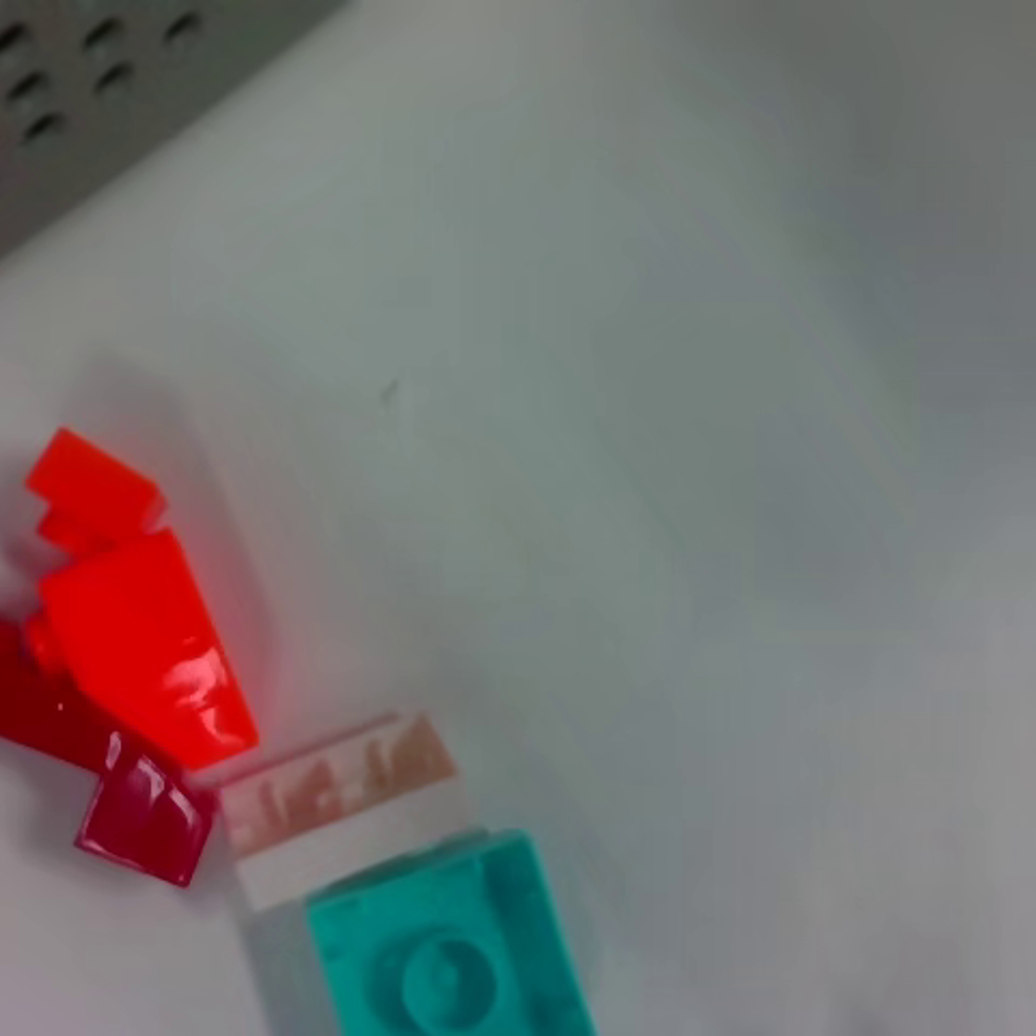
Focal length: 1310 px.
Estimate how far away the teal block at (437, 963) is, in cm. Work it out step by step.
Real span ≈ 3.2 cm
Edge pixels: (332, 998), (559, 924)
Span in pixels = sqrt((559 - 332)^2 + (998 - 924)^2) = 239 px
Distance from the camera = focal length * real span / span in pixels = 1310 * 3.2 / 239 = 17.5 cm
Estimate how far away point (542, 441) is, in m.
0.193
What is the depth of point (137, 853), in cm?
17.1
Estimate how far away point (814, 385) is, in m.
0.197
